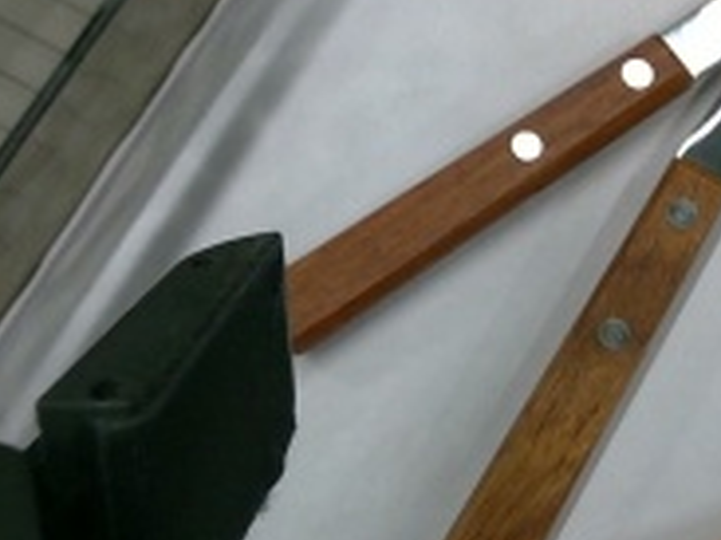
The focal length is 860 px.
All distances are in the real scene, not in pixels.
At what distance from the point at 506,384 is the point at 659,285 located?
36mm

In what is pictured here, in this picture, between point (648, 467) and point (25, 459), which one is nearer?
point (25, 459)

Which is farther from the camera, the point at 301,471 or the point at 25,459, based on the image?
the point at 301,471

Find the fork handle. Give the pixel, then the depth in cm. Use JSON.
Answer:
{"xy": [604, 344], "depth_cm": 15.7}

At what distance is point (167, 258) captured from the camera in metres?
0.19

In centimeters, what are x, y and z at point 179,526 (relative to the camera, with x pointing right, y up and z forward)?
(-1.4, -2.1, 7.5)

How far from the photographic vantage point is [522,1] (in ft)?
0.61

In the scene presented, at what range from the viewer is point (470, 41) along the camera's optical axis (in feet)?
0.61

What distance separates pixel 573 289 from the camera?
0.17m

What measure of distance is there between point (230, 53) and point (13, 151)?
0.171 ft

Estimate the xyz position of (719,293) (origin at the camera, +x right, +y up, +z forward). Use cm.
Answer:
(7.2, -0.5, 16.4)

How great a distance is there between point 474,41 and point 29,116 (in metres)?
0.09

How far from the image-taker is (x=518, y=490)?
15.6 cm

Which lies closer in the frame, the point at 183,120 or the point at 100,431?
the point at 100,431

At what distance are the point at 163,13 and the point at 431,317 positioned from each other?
8.2cm

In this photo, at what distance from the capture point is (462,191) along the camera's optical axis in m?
0.17

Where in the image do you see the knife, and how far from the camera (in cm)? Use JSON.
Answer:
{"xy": [545, 147], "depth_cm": 16.8}

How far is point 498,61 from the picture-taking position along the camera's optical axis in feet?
0.60

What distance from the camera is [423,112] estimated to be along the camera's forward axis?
0.18 metres
